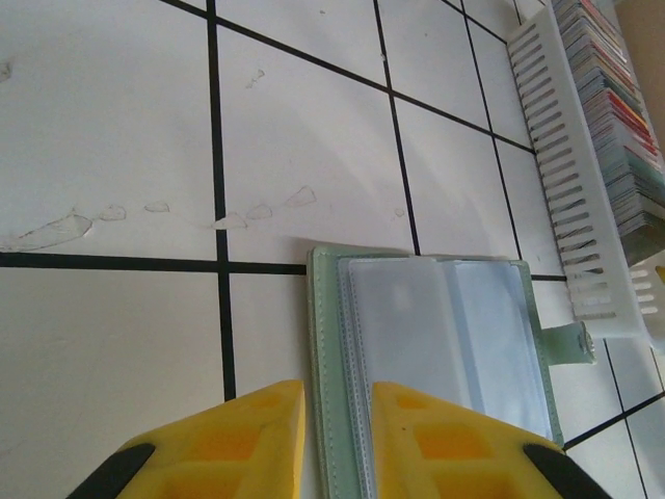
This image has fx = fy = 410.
1. Identify whether the white slotted tray at x=606, y=298 is left or right of the gripper in the image.
right
2. gripper pushed 80 mm where it points... still short of the white slotted tray at x=606, y=298?
yes
